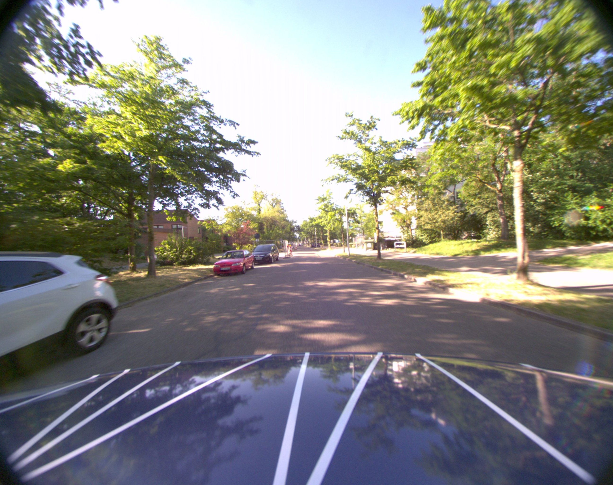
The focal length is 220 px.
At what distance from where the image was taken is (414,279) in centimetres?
865

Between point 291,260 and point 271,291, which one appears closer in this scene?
point 271,291

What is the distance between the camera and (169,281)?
1007 cm

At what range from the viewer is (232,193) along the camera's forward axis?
1184 centimetres

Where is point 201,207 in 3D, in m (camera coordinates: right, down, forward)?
(-8.01, -2.82, 16.28)

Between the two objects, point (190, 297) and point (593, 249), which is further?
point (593, 249)

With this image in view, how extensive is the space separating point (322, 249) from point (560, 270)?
33.6 metres

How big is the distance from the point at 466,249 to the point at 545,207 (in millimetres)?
5799

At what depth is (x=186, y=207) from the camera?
15.5 meters

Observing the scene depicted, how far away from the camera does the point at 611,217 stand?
465 inches

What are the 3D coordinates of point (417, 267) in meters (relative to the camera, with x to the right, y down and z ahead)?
(5.92, 1.24, 11.64)

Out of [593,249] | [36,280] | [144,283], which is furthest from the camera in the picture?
[593,249]

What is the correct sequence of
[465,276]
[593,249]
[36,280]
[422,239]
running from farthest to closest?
[422,239] → [593,249] → [465,276] → [36,280]

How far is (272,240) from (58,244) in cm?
3803

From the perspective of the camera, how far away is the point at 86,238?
8184mm

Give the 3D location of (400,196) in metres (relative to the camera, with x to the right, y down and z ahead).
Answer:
(10.50, -5.46, 24.45)

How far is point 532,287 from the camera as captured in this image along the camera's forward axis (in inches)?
218

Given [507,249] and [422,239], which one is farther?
[422,239]

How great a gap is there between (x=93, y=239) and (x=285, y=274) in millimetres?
8099

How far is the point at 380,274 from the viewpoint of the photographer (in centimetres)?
1109

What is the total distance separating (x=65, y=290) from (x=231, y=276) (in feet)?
30.3

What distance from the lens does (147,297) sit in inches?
300

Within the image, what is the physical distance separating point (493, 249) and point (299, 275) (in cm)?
1396
